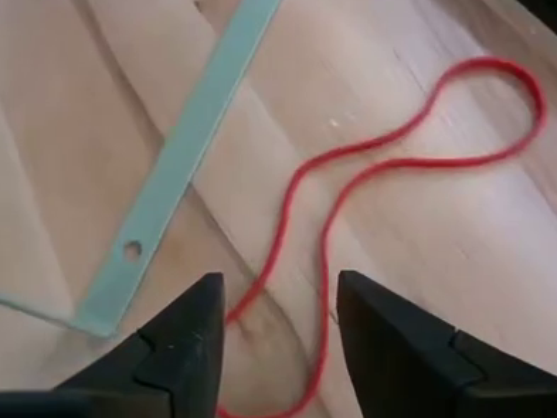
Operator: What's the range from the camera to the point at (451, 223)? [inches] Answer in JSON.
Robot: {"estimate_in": 5.6}
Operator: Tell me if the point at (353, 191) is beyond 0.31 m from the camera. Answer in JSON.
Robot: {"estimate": false}
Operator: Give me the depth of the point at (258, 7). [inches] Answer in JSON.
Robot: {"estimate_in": 7.2}
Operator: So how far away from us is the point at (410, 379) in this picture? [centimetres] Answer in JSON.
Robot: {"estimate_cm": 7.3}
